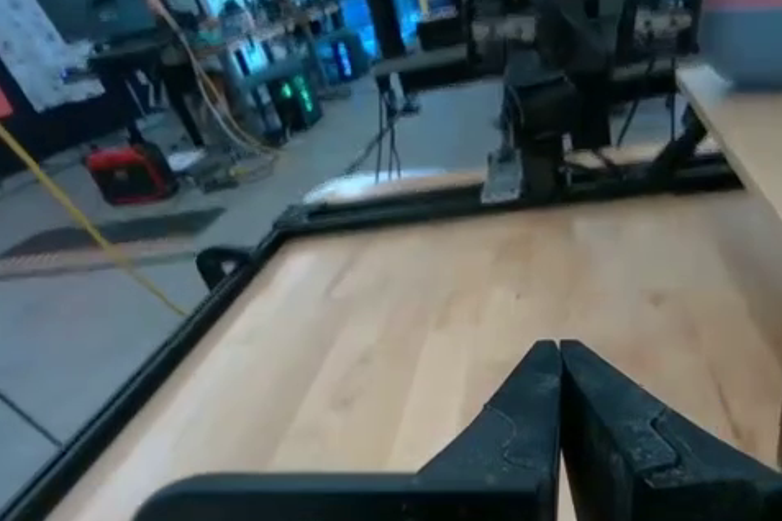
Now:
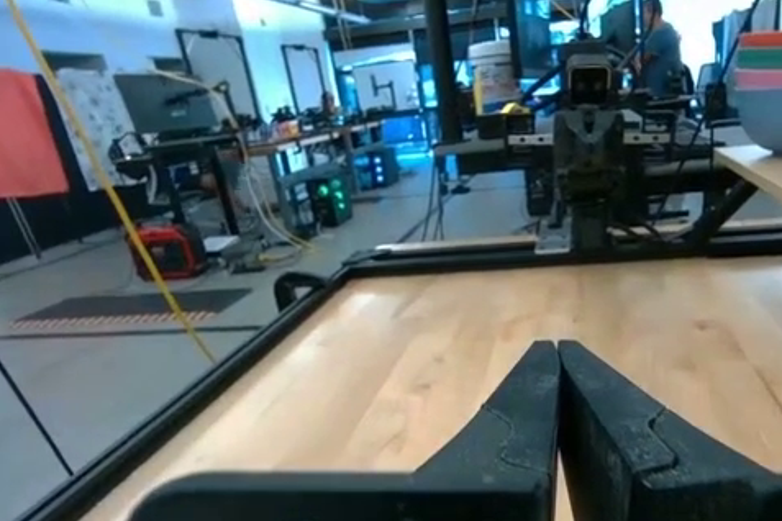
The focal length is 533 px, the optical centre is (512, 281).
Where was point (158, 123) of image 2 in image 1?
[87, 29]
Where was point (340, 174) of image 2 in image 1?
[303, 69]
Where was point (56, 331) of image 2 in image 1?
[34, 268]
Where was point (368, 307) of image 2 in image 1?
[301, 279]
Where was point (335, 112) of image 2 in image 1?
out of view
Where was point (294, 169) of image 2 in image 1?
[252, 69]
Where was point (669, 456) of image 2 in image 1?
on the gripper
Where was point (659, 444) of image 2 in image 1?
on the gripper
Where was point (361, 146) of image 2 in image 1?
[323, 35]
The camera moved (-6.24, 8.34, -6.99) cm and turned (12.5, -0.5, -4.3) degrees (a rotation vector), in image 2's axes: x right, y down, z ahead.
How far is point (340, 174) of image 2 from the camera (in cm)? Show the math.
Same point in image 1: (303, 69)
Lens distortion: small
Without the rotation = (303, 69) rotated by (-12.5, 0.5, 4.3) degrees = (332, 182)
Shift in x = 332 - 340 = -8 px, too small to triangulate
Depth ≈ 474.1 cm
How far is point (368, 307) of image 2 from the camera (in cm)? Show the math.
Same point in image 1: (301, 279)
Lens distortion: small
Without the rotation = (301, 279) rotated by (-12.5, 0.5, 4.3) degrees = (299, 381)
Shift in y = 381 - 307 = 74 px
Pixels from centre = 381 - 281 = 100 px
Depth = (focal length * move down - pixels from centre * move ahead) / shift = (533 * 8.34 - 100 * (-6.99)) / 74 = (4445.22 - (-699)) / 74 = 5144.22 / 74 = 69.5 cm
